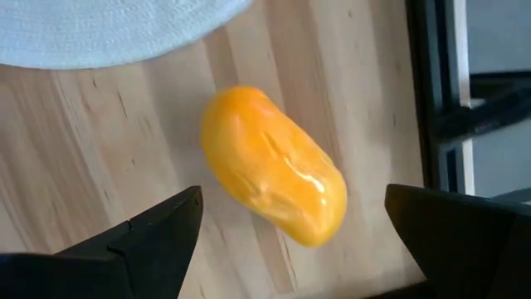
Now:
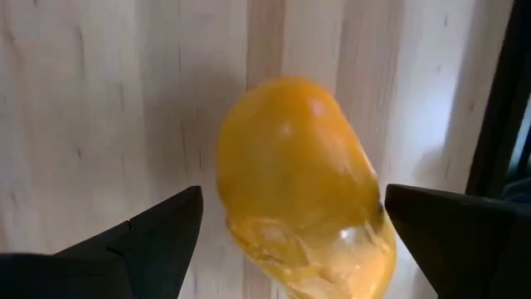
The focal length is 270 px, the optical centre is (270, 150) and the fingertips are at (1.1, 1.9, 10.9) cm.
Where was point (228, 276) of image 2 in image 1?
[244, 228]
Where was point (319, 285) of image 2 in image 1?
[275, 208]
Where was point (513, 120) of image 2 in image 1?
[424, 61]
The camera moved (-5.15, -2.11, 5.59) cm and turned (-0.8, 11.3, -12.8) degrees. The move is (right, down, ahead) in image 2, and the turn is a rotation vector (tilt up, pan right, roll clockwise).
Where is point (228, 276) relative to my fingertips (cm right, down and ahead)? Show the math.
In image 1: (244, 228)
Lens distortion: small
With the camera's turn undone = (244, 228) rotated by (0.8, -11.3, 12.8) degrees = (172, 213)
Parallax in y = 213 - 276 = -63 px
Pixels from centre = 213 - 150 = 63 px
Depth = (focal length · move down - pixels from centre · move ahead) / parallax = (270 · (-2.11) - 63 · 5.59) / (-63) = (-569.7 - 352.17) / (-63) = -921.87 / (-63) = 14.6 cm
Right of the camera = (x - centre x) · depth / focal length = (228 - 270) · 14.6 / 270 = -2.3 cm
Down from the camera = (y - centre y) · depth / focal length = (276 - 150) · 14.6 / 270 = 6.8 cm
Offset = (right, down, depth) - fingertips = (-2.3, 6.8, 14.6) - (1.1, 1.9, 10.9) = (-3.4, 4.9, 3.7) cm
Between the fingers? no
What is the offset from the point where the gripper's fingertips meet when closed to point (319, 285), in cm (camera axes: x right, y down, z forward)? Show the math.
In image 1: (275, 208)
Lens distortion: small
With the camera's turn undone = (275, 208) rotated by (0.8, -11.3, 12.8) degrees = (209, 199)
Parallax in x = 209 - 319 = -110 px
Pixels from centre = 209 - 270 = -61 px
Depth = (focal length · move right - pixels from centre · move ahead) / parallax = (270 · (-5.15) - (-61) · 5.59) / (-110) = (-1390.5 - (-340.99)) / (-110) = -1049.51 / (-110) = 9.5 cm
Right of the camera = (x - centre x) · depth / focal length = (319 - 270) · 9.5 / 270 = 1.7 cm
Down from the camera = (y - centre y) · depth / focal length = (285 - 150) · 9.5 / 270 = 4.8 cm
Offset = (right, down, depth) - fingertips = (1.7, 4.8, 9.5) - (1.1, 1.9, 10.9) = (0.6, 2.9, -1.4) cm
Between the fingers? no
